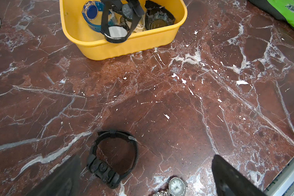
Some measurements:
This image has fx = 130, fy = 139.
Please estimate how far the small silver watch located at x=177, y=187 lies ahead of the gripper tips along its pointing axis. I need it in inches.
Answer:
2.1 inches
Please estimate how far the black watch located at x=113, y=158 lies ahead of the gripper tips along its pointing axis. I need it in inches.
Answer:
3.3 inches
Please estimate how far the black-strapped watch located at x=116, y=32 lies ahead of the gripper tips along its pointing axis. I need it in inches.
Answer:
6.9 inches
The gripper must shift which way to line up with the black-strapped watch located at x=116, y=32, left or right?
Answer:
Left
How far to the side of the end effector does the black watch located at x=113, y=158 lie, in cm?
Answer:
Left 5.8 centimeters
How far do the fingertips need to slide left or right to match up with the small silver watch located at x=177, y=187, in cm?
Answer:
Right 4.7 centimeters
